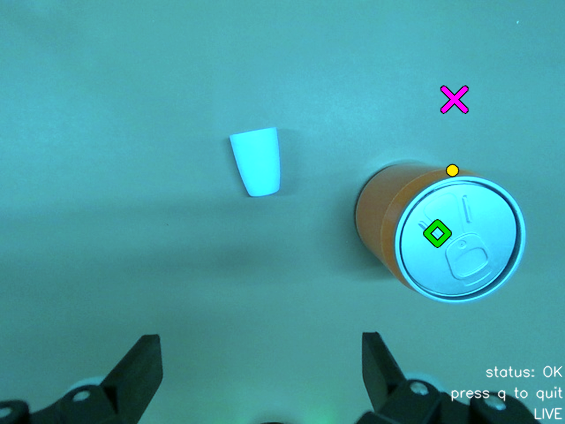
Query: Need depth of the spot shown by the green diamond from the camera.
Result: Around 16.7 inches
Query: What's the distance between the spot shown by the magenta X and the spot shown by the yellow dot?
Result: Around 8.7 inches
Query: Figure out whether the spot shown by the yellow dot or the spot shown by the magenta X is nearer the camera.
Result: The spot shown by the yellow dot
